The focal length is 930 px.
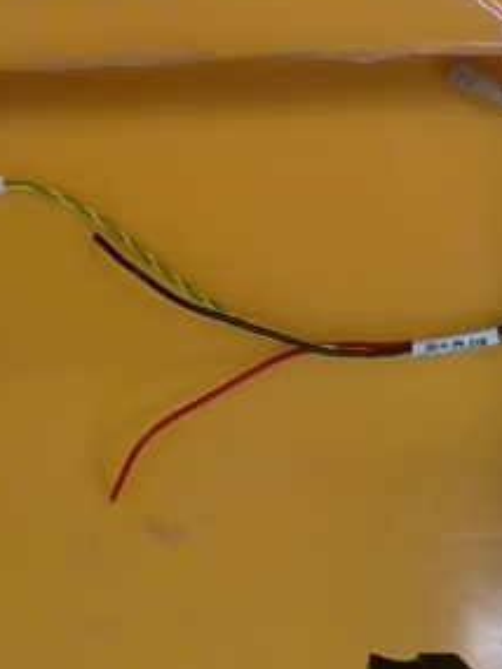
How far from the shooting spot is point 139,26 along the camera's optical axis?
163 millimetres

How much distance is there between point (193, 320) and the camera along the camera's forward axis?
0.815 ft

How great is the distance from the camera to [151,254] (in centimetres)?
24.1

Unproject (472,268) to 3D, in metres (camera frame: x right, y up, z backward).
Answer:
(0.059, 0.018, -0.256)

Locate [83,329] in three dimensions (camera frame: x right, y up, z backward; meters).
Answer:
(-0.045, 0.001, -0.245)

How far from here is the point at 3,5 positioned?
0.158 meters

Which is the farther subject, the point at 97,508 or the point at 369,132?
the point at 97,508

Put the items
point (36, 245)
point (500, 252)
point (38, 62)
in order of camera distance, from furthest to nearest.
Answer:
point (500, 252), point (36, 245), point (38, 62)

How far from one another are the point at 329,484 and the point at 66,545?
76mm

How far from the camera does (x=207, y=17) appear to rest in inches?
6.46

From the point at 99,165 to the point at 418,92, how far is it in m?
0.084

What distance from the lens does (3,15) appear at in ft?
0.520

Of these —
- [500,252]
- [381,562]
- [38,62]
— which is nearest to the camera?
[38,62]

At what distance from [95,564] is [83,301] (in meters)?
0.077

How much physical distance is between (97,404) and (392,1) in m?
0.134

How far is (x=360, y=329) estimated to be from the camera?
257 millimetres

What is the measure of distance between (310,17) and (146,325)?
105 millimetres

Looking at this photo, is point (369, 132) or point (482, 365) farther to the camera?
point (482, 365)

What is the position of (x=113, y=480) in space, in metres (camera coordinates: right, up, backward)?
(-0.038, -0.040, -0.260)

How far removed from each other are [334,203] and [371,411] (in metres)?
0.060

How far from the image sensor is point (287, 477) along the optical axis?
0.267m

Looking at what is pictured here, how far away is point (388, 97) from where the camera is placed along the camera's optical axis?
238 millimetres

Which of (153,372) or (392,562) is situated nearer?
(153,372)
